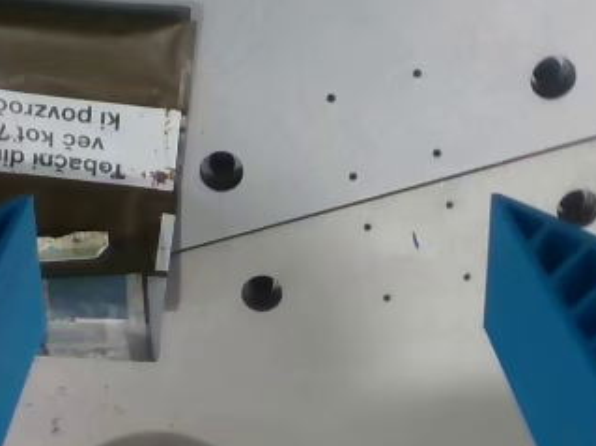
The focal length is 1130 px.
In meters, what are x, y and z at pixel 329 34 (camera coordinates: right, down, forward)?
(0.013, -0.075, 0.448)

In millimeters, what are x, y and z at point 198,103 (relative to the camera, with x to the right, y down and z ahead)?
(-40, -49, 458)

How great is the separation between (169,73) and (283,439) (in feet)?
0.611

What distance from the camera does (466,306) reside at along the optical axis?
50.3 cm

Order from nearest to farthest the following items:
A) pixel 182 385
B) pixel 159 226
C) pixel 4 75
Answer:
pixel 4 75 < pixel 159 226 < pixel 182 385

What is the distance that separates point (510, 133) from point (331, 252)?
0.091 meters

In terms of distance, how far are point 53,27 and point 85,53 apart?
0.051 ft

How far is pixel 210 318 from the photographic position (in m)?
0.500

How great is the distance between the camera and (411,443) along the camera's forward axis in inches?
21.00

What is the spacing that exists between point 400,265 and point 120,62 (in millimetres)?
150

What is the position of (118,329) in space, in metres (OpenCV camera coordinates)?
(-0.074, 0.044, 0.465)

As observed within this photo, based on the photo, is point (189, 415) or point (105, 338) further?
point (189, 415)

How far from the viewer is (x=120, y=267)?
0.464 m

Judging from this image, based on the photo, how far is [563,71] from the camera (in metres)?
0.460

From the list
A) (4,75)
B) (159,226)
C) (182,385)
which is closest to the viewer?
(4,75)

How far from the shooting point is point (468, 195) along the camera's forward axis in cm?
48.0

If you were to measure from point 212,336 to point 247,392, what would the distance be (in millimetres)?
34

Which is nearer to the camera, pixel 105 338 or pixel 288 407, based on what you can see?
pixel 105 338

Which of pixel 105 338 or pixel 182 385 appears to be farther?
pixel 182 385

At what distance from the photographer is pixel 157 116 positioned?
455mm

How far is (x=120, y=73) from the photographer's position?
44.5 cm

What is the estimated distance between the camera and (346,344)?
1.669 feet

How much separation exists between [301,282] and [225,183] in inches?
2.27
